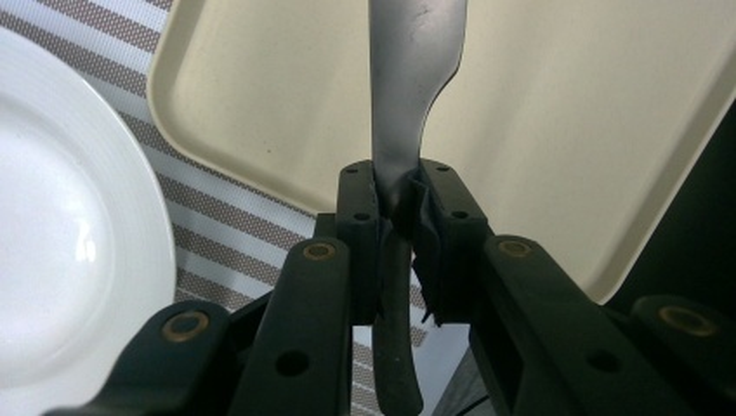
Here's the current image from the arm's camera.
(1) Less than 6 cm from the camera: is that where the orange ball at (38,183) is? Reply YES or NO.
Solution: not in the image
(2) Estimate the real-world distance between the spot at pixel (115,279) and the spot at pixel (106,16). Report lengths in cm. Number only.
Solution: 13.9
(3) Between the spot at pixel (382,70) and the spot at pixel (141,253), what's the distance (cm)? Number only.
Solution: 16.3
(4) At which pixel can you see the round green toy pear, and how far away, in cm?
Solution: no round green toy pear visible
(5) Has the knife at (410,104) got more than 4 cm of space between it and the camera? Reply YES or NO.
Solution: YES
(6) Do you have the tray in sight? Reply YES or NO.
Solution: YES
